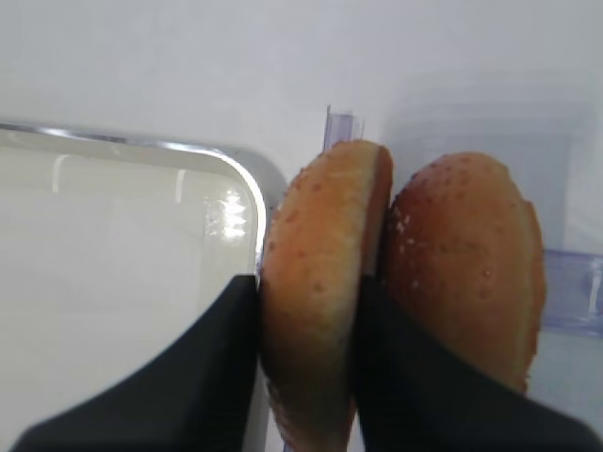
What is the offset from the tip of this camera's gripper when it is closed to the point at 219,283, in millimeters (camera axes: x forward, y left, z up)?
(95, 40, -9)

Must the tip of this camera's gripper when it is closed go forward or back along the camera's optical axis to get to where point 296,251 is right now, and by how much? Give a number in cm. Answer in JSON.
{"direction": "back", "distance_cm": 2.1}

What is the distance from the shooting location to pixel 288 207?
0.367ft

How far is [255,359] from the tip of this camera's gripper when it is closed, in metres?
0.019

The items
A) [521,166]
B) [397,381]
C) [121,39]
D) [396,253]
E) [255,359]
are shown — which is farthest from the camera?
[121,39]

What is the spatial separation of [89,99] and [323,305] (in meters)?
0.184

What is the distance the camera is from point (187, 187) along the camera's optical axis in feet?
0.710

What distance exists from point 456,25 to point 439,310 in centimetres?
13.8

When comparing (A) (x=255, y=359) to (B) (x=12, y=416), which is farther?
(B) (x=12, y=416)

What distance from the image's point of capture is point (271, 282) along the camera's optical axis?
0.103m

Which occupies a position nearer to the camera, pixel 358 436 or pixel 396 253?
pixel 396 253

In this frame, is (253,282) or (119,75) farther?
(119,75)

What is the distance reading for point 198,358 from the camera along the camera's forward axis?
0.258 ft

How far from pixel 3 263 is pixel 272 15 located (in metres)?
0.179

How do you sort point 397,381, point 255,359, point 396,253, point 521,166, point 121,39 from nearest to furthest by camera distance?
1. point 397,381
2. point 255,359
3. point 396,253
4. point 521,166
5. point 121,39

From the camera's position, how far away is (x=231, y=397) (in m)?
0.084

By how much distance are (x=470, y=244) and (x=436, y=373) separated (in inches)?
2.03

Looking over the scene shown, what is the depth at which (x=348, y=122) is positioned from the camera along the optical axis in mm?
210

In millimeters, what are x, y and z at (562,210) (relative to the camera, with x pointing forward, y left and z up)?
(197, -109, 0)

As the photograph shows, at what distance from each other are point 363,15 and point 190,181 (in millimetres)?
109

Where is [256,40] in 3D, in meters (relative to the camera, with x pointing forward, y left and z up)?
(0.213, 0.022, 0.079)

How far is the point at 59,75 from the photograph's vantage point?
0.226 m

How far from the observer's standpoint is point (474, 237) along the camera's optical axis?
118 mm

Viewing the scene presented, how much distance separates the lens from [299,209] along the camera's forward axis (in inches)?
4.24

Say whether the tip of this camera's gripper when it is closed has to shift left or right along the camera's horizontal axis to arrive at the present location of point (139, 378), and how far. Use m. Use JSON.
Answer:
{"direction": "left", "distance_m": 0.025}

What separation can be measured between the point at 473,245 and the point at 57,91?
208mm

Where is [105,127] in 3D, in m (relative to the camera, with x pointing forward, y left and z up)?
(0.224, 0.097, 0.041)
